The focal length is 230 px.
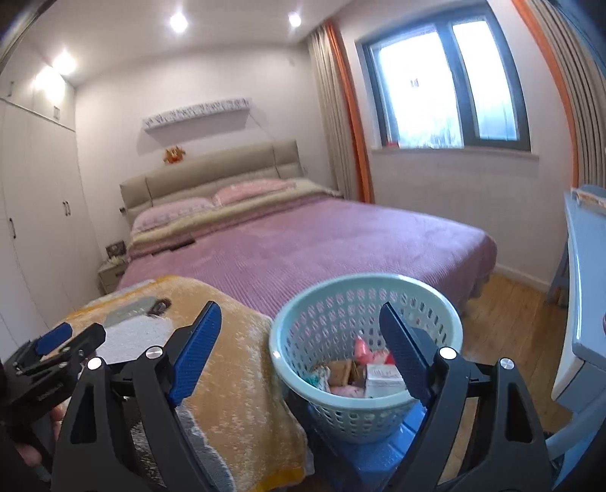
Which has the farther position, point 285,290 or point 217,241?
point 217,241

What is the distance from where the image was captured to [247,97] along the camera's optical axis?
207.2 cm

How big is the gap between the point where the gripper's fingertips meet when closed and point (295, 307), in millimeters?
244

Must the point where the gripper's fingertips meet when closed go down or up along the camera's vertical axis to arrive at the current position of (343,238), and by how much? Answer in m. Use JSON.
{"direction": "up", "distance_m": 0.067}

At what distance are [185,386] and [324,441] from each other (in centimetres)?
45.1

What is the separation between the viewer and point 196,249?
4.231ft

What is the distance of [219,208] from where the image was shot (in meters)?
1.65

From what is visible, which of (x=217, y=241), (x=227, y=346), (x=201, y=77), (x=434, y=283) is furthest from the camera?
(x=201, y=77)

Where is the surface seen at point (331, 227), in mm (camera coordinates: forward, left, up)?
(1247, -155, 97)

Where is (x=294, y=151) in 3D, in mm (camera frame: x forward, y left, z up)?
(2399, 80, 1018)

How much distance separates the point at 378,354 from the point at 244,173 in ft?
7.00

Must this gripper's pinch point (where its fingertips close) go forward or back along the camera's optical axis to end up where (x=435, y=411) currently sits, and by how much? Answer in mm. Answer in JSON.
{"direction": "back", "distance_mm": 84}

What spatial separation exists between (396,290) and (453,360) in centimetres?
33.7

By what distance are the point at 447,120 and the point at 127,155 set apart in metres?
2.91

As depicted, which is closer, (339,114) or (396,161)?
(396,161)

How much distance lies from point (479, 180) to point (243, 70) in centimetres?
253.0

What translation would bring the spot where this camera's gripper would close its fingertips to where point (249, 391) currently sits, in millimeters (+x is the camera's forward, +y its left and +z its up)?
(78, 57, -118)

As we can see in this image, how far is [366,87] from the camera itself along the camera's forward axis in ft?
6.10

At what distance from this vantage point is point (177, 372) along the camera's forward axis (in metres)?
0.07

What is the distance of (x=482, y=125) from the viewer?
3.723 ft

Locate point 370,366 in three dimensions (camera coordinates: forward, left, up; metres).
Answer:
(0.334, -0.111, -0.197)

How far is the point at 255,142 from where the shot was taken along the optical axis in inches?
91.08

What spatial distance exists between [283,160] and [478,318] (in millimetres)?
2230

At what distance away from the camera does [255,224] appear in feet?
5.14

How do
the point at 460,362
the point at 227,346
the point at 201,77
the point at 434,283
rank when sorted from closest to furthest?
the point at 460,362, the point at 227,346, the point at 434,283, the point at 201,77

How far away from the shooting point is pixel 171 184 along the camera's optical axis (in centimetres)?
187.5
